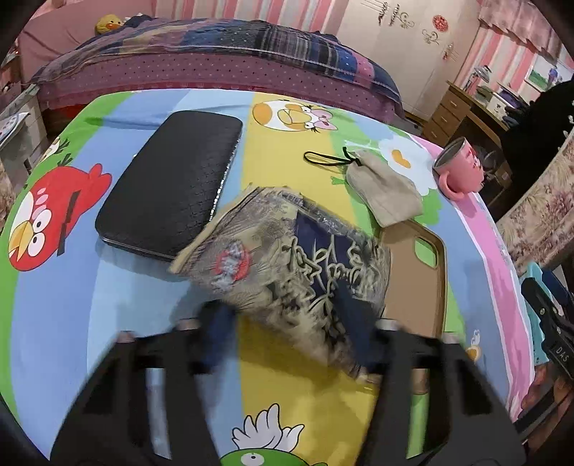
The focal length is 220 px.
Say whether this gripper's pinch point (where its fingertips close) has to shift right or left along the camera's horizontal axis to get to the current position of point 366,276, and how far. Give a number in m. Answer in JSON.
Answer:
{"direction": "right", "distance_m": 0.044}

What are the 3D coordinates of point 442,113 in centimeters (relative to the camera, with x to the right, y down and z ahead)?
(147.1, -108.4, 149.5)

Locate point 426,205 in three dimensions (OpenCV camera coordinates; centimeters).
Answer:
(16.3, -2.6, 22.3)

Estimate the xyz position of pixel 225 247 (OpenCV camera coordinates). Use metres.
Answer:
(-0.031, 0.010, 0.107)

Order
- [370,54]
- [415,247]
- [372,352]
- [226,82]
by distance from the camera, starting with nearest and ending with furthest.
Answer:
[372,352] < [415,247] < [226,82] < [370,54]

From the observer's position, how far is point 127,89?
660 mm

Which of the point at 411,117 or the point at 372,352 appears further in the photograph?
the point at 411,117

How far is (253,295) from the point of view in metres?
0.096

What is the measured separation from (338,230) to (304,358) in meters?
0.076

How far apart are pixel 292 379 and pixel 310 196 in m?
0.135

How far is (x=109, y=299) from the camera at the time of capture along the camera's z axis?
0.095m

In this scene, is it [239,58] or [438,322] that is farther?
[239,58]

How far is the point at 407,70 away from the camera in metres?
1.681

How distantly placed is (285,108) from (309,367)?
268 millimetres

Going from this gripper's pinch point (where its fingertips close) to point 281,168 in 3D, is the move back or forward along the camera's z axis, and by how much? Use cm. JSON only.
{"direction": "forward", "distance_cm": 6.1}

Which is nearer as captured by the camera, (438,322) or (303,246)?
(303,246)

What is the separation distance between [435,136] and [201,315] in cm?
231.4

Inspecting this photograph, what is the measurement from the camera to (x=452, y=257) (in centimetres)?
18.7

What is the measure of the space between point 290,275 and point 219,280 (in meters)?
0.033

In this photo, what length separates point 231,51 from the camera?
642mm

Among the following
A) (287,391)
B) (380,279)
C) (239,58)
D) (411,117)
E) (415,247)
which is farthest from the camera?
(411,117)

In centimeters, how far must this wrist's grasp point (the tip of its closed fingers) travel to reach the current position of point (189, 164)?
11.1

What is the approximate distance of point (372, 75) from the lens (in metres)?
0.743

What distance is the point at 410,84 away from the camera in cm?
181.2

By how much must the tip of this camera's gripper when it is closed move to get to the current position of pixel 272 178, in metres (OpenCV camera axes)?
(-0.012, -0.076, 0.051)

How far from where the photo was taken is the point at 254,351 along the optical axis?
0.105 metres

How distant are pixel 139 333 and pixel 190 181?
104mm
